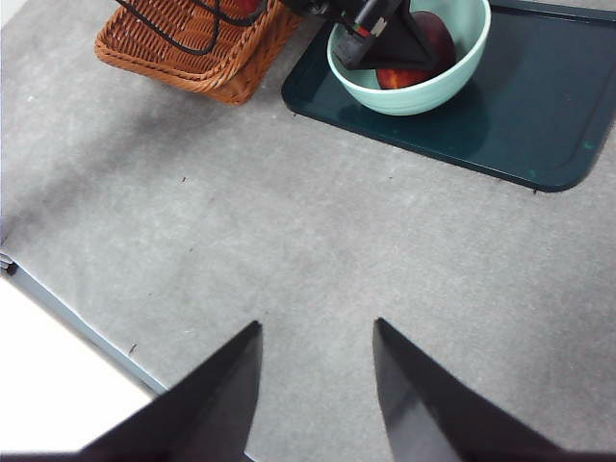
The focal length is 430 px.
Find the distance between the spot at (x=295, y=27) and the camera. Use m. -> 0.450
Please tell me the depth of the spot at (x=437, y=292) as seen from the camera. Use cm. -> 29.8
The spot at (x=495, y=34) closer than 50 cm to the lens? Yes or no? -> Yes.
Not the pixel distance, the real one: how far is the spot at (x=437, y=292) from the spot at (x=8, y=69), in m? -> 0.653
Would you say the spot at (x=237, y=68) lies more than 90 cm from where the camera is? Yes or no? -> No.
